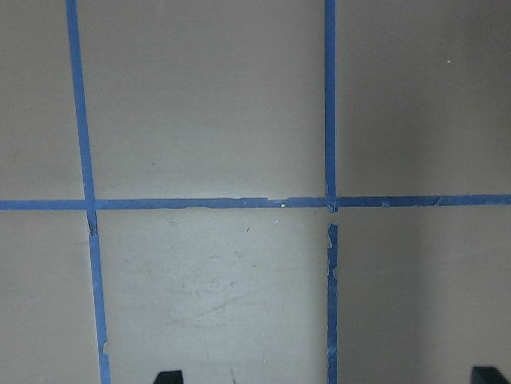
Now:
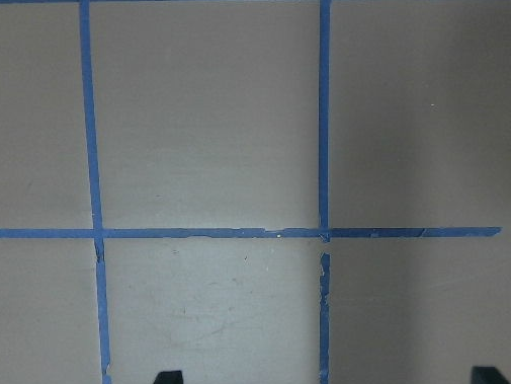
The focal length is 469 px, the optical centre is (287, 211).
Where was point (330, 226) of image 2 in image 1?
[338, 195]
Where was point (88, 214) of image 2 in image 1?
[79, 184]
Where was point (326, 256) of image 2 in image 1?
[333, 227]
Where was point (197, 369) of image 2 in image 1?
[199, 347]
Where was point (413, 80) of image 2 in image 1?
[428, 33]
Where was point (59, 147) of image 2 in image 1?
[46, 112]
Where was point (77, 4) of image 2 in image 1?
out of view
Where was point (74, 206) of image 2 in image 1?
[64, 175]
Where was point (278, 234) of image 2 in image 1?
[282, 204]
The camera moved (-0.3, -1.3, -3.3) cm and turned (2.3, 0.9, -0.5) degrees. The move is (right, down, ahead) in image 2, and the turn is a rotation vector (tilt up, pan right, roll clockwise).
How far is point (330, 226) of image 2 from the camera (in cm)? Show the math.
In image 1: (338, 195)
Lens distortion: small
Without the rotation = (338, 195) rotated by (-2.3, -0.9, 0.5) degrees = (331, 214)
Shift in y = 214 - 226 = -12 px
Pixels from centre = 214 - 211 = 3 px
Depth = (focal length * move down - pixels from centre * move ahead) / shift = (469 * (-1.3) - 3 * (-3.3)) / (-12) = (-609.7 - (-9.9)) / (-12) = -599.8 / (-12) = 50.0 cm
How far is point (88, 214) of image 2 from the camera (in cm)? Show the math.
In image 1: (79, 184)
Lens distortion: small
Without the rotation = (79, 184) rotated by (-2.3, -0.9, 0.5) degrees = (71, 201)
Shift in x = 71 - 88 = -17 px
Pixels from centre = 71 - 287 = -216 px
Depth = (focal length * move right - pixels from centre * move ahead) / shift = (469 * (-0.3) - (-216) * (-3.3)) / (-17) = (-140.7 - 712.8) / (-17) = -853.5 / (-17) = 50.2 cm
